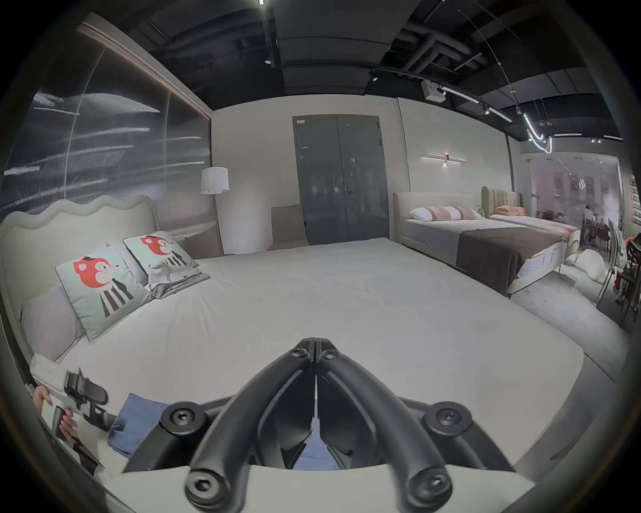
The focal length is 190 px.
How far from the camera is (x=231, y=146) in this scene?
2487 millimetres

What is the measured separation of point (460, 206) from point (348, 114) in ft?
8.203

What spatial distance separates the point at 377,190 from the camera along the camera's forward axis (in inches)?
114.22

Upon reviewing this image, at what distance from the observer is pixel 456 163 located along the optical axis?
2.817m

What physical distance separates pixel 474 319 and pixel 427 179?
10.853ft

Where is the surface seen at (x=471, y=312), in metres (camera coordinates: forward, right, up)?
(0.410, 0.426, -0.154)

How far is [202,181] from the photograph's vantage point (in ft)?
6.193

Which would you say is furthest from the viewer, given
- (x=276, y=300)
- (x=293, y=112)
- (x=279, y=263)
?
(x=293, y=112)

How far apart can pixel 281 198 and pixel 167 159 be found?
1.726 m

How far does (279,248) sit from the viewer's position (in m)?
1.850

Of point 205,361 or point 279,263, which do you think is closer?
point 205,361

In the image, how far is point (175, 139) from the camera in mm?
1510

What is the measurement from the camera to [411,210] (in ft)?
9.079

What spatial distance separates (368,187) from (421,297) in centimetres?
269.3

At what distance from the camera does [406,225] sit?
8.946 ft

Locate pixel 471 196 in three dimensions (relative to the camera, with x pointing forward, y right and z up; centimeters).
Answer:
(288.7, 301.4, 121.2)

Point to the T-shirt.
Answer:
[140,419]

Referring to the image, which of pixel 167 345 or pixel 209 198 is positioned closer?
pixel 167 345
